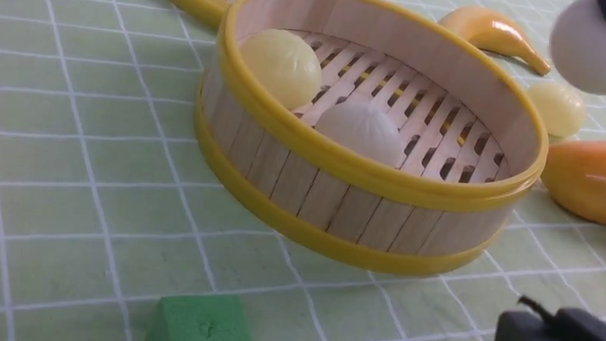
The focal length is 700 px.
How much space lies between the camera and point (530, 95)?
24.70 inches

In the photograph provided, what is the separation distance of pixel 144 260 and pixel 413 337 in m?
0.144

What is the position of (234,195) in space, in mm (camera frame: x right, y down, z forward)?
(-39, 14, 400)

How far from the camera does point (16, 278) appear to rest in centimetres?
30.5

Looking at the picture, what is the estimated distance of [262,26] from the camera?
0.491 m

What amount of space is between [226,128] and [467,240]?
151 mm

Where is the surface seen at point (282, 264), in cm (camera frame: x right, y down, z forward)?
(-1.1, 5.0, 37.4)

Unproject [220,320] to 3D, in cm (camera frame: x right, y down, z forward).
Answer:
(-3.4, 6.1, 28.6)

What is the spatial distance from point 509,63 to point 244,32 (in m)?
0.364

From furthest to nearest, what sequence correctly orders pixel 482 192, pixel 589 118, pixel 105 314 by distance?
pixel 589 118 > pixel 482 192 > pixel 105 314

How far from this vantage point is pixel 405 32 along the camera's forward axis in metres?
0.561

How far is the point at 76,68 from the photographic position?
1.443ft

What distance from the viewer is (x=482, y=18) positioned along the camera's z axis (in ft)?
2.303

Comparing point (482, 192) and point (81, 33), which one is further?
point (81, 33)

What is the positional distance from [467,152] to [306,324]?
0.648ft

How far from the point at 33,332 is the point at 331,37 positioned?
33.8 cm

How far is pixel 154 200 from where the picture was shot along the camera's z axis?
375 millimetres

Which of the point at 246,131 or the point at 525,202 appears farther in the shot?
the point at 525,202

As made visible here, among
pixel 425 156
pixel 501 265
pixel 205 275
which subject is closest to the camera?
pixel 205 275

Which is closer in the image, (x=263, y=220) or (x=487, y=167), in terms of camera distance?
(x=263, y=220)

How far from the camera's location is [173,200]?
1.249 ft

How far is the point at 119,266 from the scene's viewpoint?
331mm

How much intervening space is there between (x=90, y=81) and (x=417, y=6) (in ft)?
1.409
